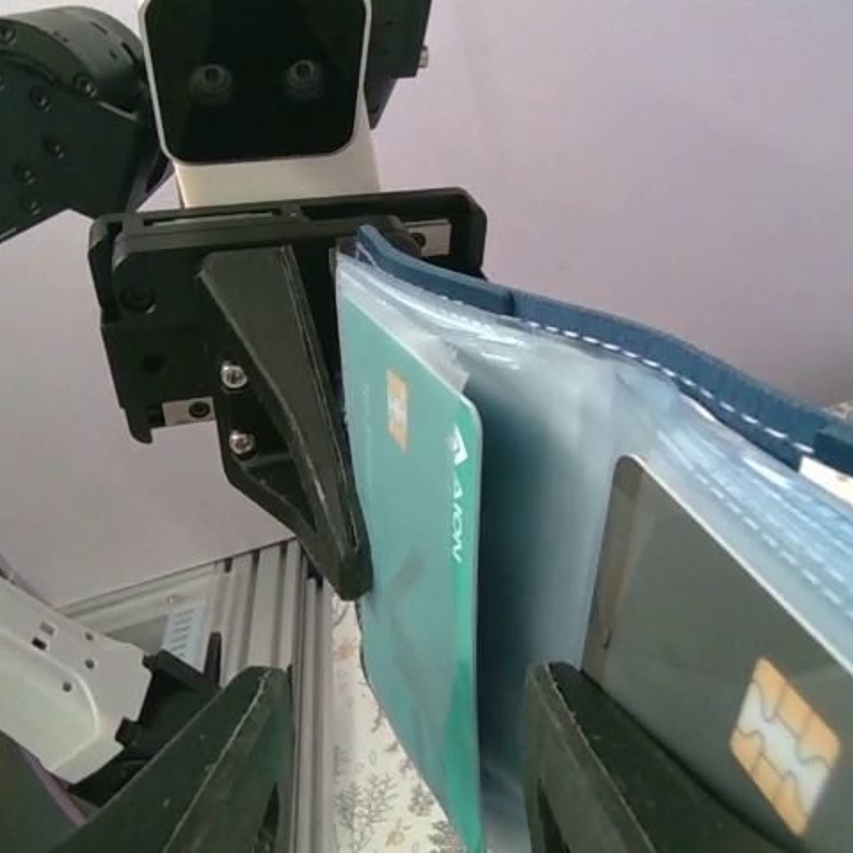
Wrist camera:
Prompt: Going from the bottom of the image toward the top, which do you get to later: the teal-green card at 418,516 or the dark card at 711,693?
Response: the teal-green card

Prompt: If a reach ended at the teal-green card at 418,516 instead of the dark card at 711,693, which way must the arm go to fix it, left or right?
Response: right

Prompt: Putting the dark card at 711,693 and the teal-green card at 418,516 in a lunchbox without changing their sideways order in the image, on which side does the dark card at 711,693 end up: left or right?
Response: right

